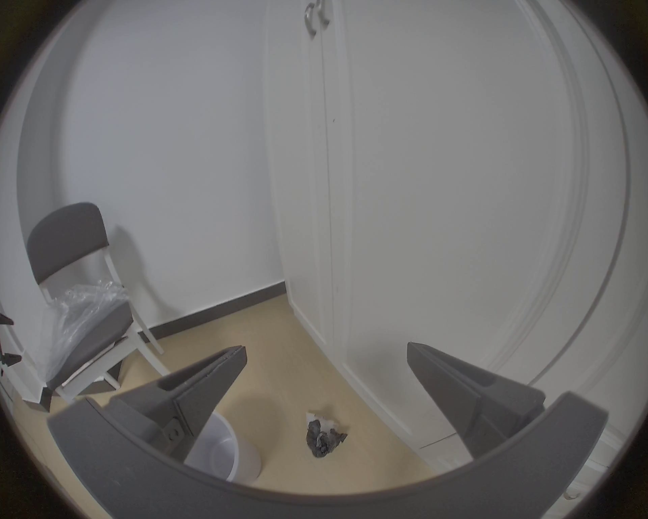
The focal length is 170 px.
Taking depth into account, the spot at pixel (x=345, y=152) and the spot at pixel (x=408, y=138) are 0.115 m apart.
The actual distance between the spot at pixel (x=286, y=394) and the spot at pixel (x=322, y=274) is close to 0.488 m.
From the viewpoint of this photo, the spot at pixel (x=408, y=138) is 0.167 m away.
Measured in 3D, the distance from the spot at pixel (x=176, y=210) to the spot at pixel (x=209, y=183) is 0.187 m.
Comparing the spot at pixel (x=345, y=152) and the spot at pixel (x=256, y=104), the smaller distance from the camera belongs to the spot at pixel (x=345, y=152).
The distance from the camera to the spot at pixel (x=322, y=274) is 0.454 m.
